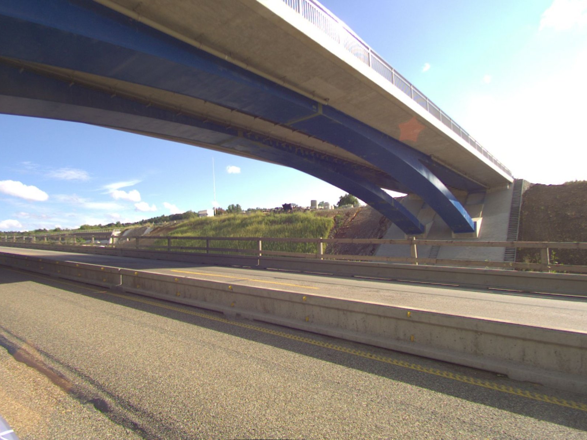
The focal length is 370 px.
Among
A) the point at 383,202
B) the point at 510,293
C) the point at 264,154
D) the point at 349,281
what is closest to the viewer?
the point at 510,293

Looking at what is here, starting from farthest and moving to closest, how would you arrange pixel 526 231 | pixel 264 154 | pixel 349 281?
pixel 526 231
pixel 264 154
pixel 349 281

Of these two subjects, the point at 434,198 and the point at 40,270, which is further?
the point at 434,198

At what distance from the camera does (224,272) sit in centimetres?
1338

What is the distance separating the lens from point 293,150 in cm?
2356

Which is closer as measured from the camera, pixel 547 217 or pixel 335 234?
pixel 547 217

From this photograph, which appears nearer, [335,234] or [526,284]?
[526,284]

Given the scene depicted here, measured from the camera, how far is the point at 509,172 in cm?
4517

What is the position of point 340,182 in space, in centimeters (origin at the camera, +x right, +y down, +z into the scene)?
(379, -294, 2999)

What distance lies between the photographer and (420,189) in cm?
3065

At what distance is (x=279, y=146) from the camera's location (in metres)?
22.4

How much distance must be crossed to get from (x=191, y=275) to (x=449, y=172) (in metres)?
28.4

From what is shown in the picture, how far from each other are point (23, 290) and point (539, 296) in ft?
39.9

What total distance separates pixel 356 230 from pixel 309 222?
356 inches

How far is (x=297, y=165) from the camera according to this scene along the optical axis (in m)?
25.7

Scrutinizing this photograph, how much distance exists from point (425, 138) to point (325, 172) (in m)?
7.23

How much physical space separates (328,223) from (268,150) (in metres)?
32.6

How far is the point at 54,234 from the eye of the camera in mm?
31118

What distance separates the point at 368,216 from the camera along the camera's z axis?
172ft

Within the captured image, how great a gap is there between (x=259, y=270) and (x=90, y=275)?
701 centimetres

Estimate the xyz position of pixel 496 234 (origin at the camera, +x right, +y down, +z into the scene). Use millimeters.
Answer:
(20552, 1379, 38827)

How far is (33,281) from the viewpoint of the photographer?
10021mm

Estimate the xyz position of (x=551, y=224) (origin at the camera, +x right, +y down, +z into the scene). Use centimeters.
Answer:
(2478, 45, 3730)
